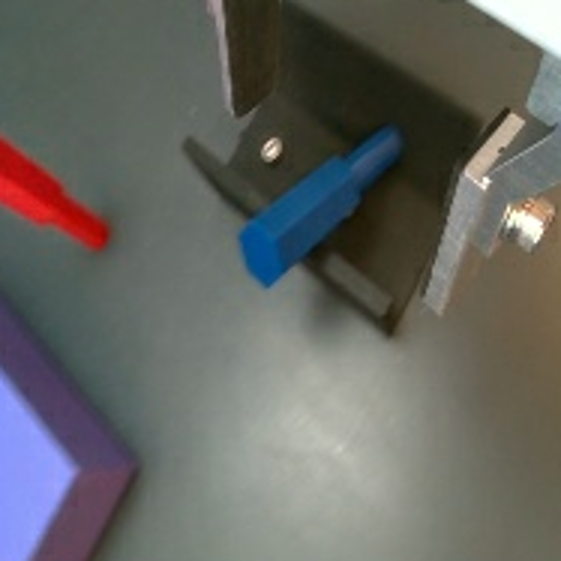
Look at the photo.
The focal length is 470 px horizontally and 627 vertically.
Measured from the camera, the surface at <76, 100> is 32.8 cm away.
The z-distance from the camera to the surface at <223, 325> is 27.0 cm.
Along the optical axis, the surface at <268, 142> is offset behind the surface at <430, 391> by 3.6 cm.
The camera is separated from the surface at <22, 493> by 22.2 cm.
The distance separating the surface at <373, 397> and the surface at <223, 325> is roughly 8.9 cm.
